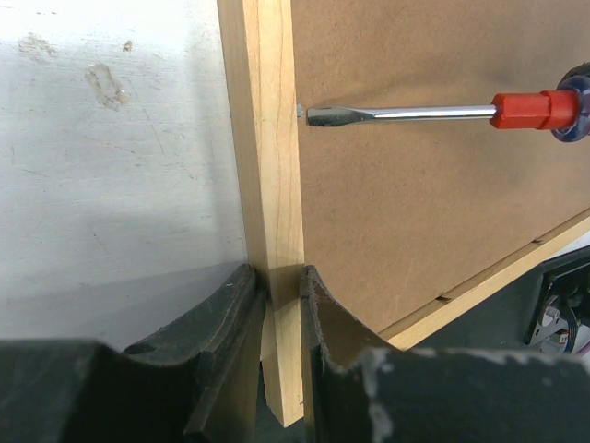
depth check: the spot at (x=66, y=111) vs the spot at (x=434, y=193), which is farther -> spot at (x=434, y=193)
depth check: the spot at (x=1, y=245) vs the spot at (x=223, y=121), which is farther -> spot at (x=223, y=121)
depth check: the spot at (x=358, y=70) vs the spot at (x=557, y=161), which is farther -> spot at (x=557, y=161)
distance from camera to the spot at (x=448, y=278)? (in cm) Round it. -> 23
